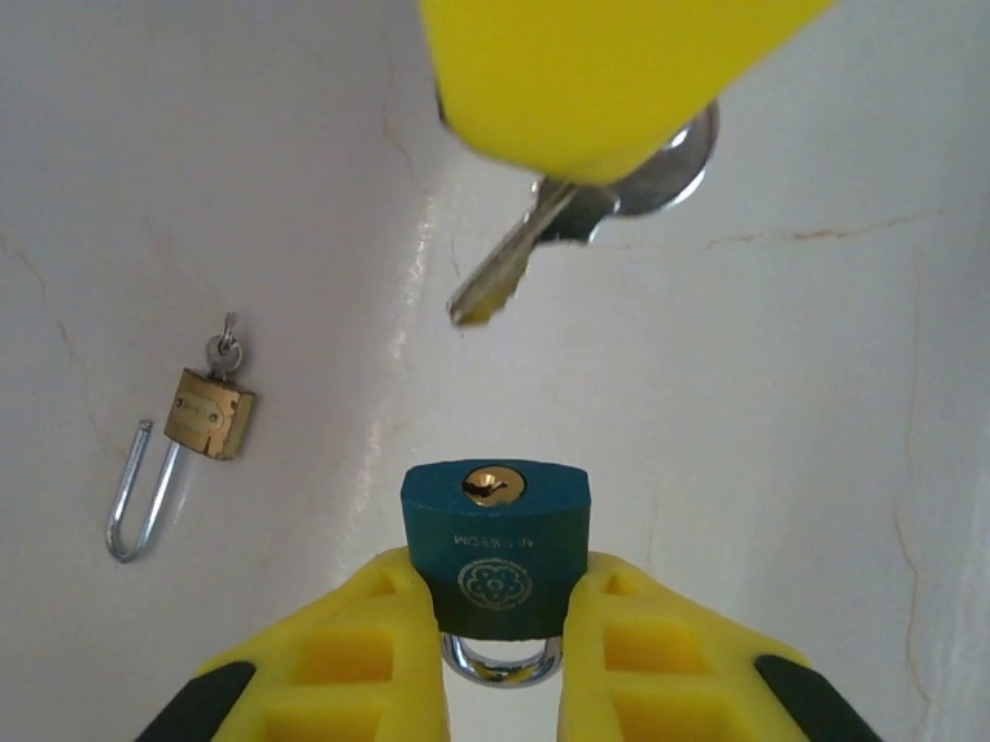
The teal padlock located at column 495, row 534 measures 0.023 m across.
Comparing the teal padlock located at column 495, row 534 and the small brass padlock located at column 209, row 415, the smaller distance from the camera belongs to the teal padlock.
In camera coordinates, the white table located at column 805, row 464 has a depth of 0.167 m.
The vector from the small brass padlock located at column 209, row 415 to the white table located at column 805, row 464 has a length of 0.192 m.
